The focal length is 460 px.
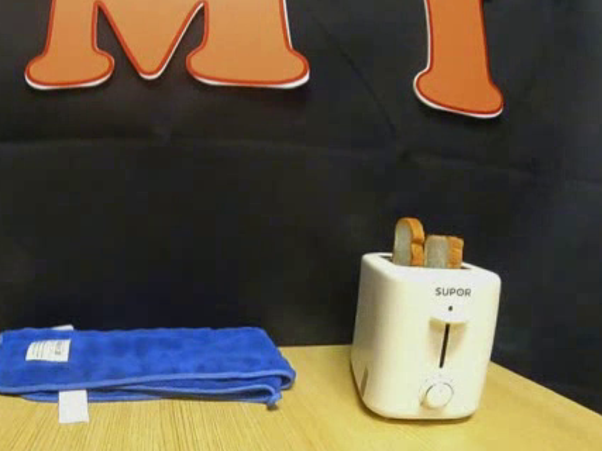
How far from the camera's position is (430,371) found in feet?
1.36

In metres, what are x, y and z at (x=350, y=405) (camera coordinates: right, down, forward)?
(0.066, 0.219, 0.467)

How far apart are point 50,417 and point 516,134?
807 mm

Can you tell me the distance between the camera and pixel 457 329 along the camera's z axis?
41.4cm

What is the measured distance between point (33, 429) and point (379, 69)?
0.68 metres

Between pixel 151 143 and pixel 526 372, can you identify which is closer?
pixel 151 143

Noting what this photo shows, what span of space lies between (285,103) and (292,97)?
0.01 metres

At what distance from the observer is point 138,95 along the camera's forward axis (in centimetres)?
56.5

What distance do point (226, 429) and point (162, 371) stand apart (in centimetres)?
12.8

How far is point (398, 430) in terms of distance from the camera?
0.40 meters

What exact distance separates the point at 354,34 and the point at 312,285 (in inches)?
16.79

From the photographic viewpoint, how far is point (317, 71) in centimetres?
61.7

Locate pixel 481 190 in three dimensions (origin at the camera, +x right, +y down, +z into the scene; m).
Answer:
(0.300, -0.070, 0.698)

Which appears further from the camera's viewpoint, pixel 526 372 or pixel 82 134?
pixel 526 372

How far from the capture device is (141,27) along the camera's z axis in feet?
1.81

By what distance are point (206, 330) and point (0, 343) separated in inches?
11.76

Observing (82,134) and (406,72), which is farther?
(406,72)

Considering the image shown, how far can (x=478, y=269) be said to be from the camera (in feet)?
1.52

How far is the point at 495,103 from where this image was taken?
2.231ft

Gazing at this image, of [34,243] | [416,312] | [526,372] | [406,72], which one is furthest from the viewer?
[526,372]

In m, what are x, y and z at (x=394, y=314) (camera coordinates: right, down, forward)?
(0.095, 0.095, 0.434)

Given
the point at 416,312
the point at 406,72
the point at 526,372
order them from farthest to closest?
the point at 526,372 > the point at 406,72 > the point at 416,312

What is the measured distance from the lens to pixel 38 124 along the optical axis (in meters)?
0.53
